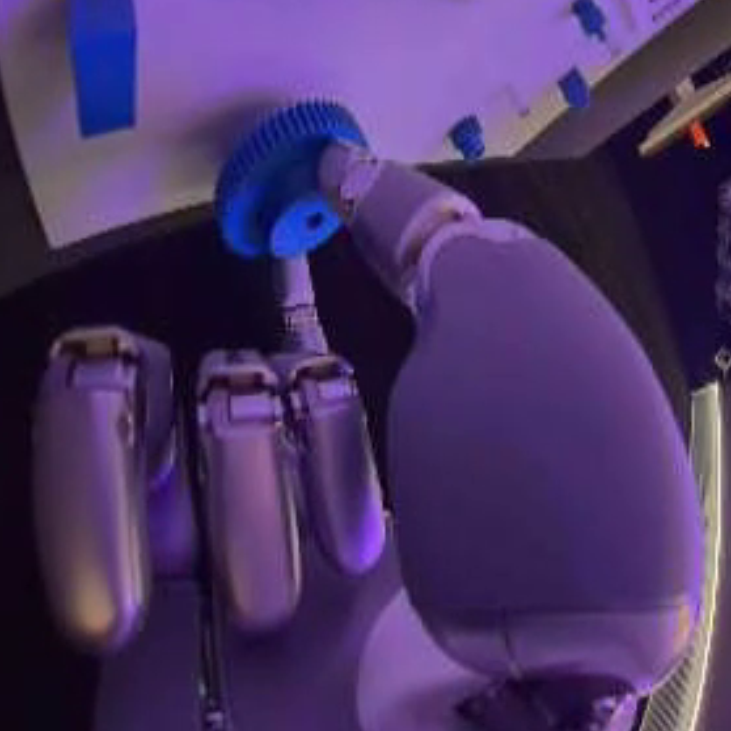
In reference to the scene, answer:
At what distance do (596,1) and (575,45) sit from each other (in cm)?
3.9

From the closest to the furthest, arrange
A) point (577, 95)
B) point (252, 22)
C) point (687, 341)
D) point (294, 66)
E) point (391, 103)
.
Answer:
point (252, 22), point (294, 66), point (391, 103), point (577, 95), point (687, 341)

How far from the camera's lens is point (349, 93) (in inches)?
5.07

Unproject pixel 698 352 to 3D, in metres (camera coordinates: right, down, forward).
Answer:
(2.532, -0.004, 1.952)

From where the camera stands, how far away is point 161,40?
66mm

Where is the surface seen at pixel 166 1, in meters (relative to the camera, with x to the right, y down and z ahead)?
(-0.049, -0.066, 0.057)

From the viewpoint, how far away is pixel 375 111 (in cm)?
15.0

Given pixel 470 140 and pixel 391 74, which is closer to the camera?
pixel 391 74

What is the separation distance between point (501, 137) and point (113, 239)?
0.293m

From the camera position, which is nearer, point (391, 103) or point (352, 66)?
point (352, 66)

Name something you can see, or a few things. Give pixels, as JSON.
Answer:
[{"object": "blue gear", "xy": [286, 179]}]

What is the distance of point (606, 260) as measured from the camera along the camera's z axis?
133.1 cm

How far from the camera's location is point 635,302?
58.05 inches

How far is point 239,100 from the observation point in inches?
4.05

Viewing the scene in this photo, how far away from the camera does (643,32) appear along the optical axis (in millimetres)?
167

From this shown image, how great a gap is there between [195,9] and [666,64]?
0.503m

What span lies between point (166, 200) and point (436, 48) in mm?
127

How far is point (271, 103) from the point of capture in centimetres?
11.2
